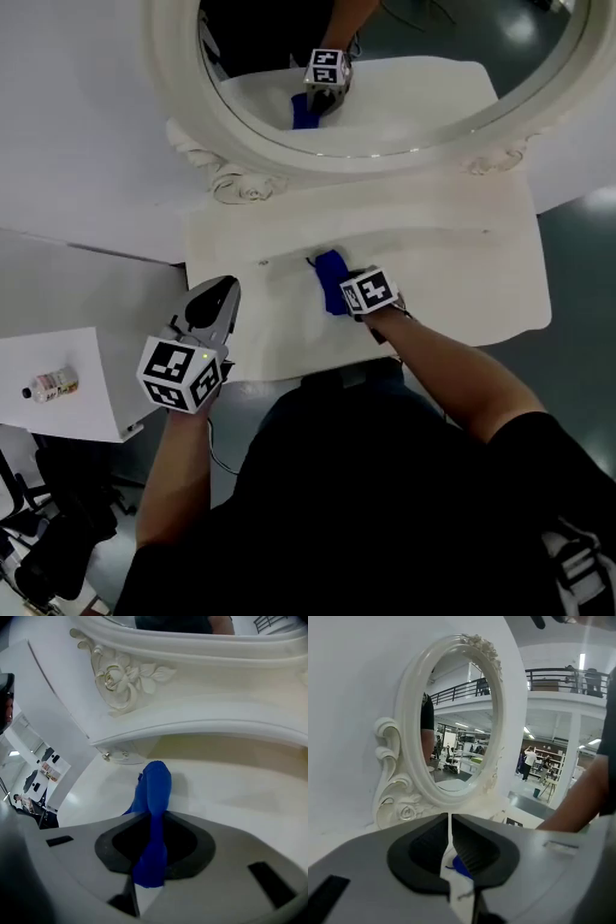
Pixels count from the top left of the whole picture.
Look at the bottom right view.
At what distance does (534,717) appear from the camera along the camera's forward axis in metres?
3.190

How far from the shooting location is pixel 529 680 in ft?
7.600

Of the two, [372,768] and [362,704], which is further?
[372,768]

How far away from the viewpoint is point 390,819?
0.238 meters

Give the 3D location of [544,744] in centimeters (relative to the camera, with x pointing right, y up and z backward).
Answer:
(414.4, 117.9, -464.1)

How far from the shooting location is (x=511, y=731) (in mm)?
729

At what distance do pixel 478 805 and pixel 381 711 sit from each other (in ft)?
1.940

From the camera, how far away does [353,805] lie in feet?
0.623

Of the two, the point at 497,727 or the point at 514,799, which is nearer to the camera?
the point at 497,727

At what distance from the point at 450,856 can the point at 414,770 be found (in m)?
0.356

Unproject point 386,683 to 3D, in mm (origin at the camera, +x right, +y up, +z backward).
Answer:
(-172, 205, -165)

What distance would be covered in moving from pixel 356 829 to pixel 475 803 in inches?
21.16

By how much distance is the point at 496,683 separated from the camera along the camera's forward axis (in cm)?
42.4

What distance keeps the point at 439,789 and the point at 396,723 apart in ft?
0.769

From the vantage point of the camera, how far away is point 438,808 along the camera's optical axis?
38.3 centimetres

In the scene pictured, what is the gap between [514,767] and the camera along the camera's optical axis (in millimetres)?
1124

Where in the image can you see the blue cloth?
[460, 866]

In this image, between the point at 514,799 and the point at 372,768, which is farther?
the point at 514,799
